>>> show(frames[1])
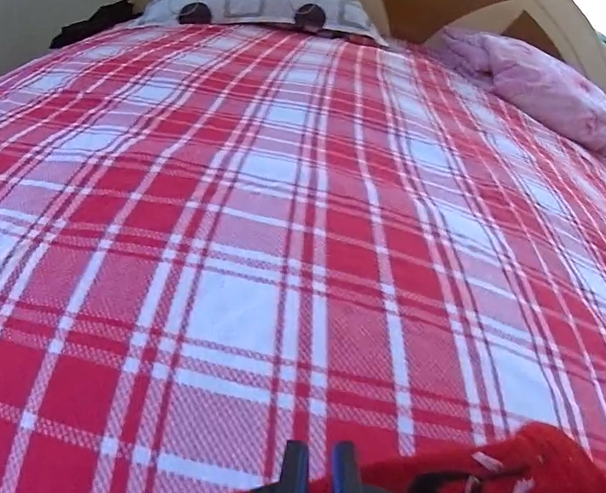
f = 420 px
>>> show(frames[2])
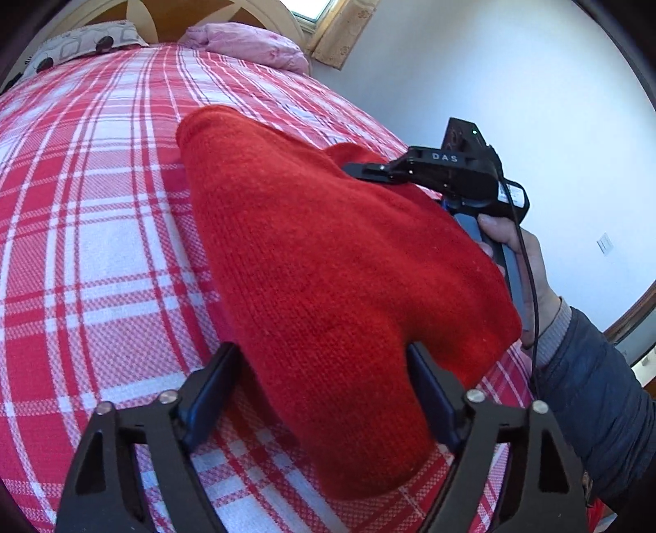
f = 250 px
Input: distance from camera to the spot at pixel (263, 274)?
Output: 0.091 metres or so.
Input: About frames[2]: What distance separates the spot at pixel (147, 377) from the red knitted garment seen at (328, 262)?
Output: Just about 0.091 metres.
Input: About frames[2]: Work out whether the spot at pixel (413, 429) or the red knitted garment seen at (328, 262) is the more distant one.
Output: The red knitted garment seen at (328, 262) is deeper.
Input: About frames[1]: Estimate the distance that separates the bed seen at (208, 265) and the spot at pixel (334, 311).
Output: About 0.073 metres.
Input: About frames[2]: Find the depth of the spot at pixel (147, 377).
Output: Around 0.081 metres.
